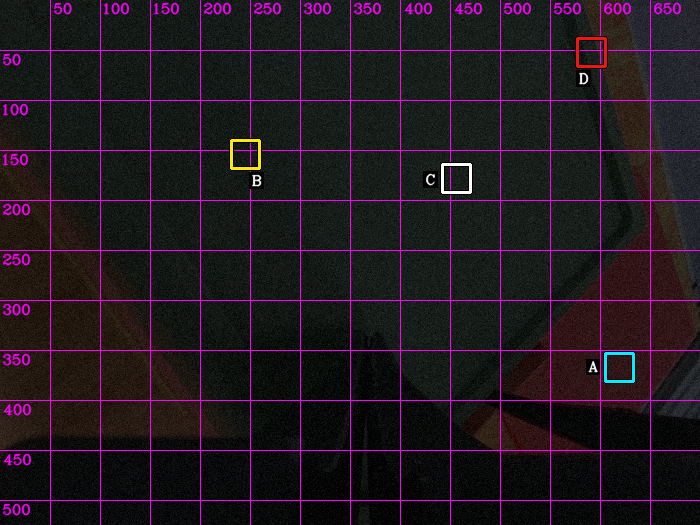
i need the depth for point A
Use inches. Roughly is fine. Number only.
23

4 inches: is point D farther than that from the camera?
yes

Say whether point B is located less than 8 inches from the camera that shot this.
yes

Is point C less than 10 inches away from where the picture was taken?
yes

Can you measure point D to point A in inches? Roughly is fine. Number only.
19

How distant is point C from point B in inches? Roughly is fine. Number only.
3

